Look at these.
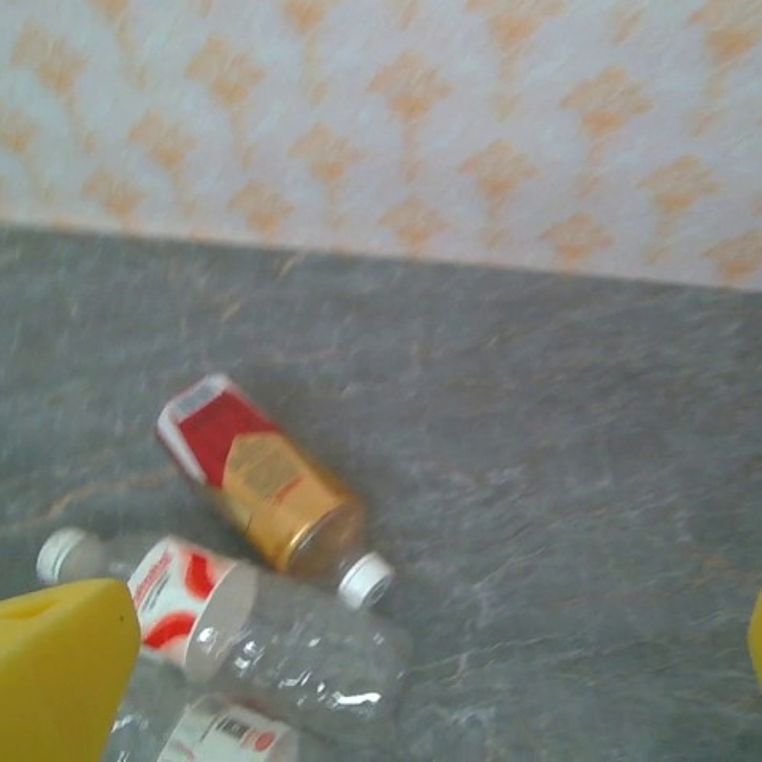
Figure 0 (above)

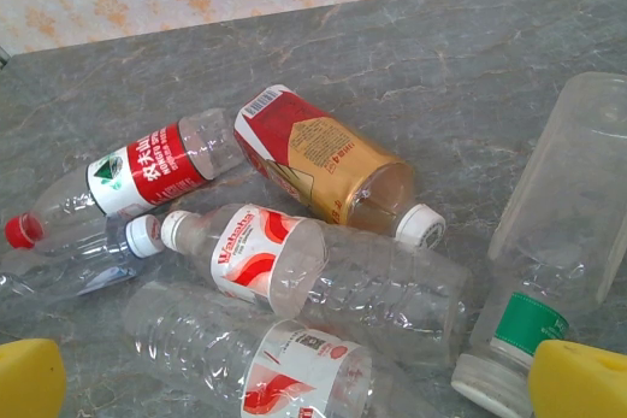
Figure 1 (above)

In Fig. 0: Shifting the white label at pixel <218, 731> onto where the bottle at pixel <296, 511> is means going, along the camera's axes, 2 centimetres to the right, 9 centimetres up and 6 centimetres forward.
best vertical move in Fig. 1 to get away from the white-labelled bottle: up
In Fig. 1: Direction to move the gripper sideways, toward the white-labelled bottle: right.
